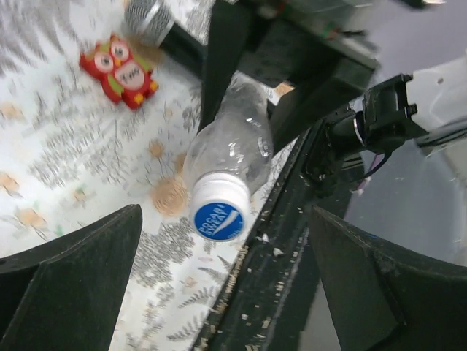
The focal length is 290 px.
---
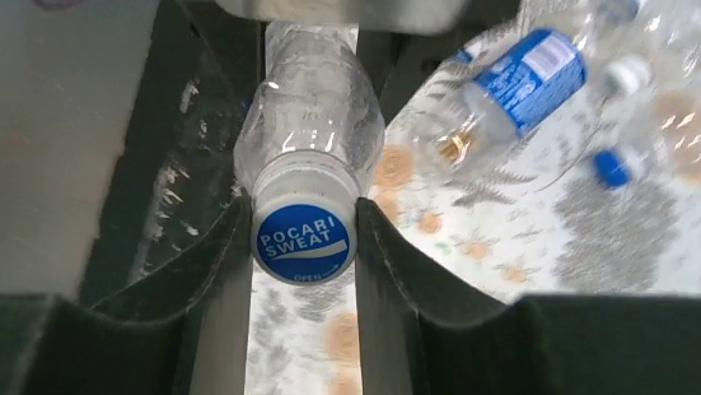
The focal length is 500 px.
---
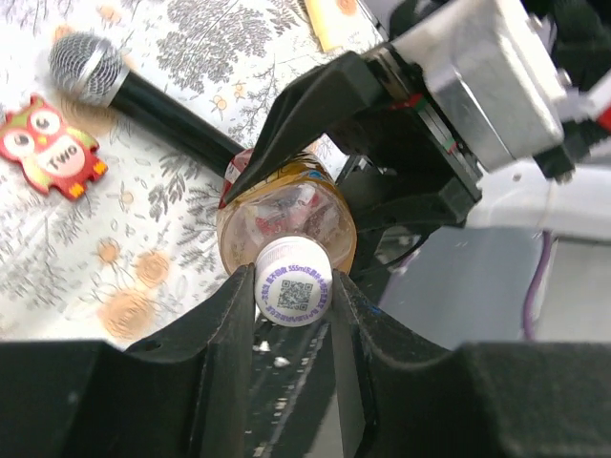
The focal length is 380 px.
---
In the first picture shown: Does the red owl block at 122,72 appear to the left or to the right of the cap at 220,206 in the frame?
left
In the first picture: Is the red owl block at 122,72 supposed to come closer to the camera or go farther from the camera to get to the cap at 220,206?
closer
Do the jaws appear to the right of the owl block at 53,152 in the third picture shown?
yep
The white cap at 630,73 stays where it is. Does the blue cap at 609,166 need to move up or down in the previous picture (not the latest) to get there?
up
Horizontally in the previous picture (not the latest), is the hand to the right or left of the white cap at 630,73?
left
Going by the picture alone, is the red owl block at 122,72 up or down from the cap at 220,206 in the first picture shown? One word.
up
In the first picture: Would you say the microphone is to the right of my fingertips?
nope
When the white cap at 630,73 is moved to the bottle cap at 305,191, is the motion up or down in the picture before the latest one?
down
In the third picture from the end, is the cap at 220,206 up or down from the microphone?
down
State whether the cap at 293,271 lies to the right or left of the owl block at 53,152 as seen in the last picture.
right
